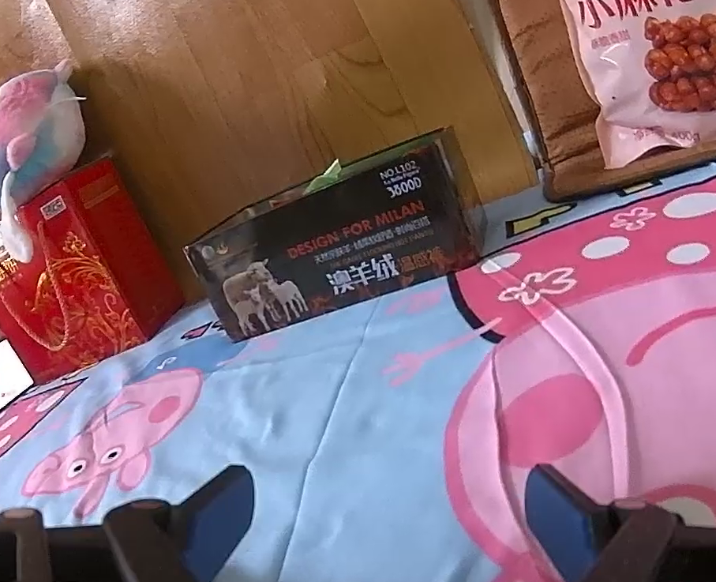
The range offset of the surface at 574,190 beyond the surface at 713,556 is 35 cm.
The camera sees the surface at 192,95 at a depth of 59 cm.
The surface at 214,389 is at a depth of 38 cm.
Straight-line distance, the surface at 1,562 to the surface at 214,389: 31 cm.
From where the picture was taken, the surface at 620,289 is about 27 cm away.
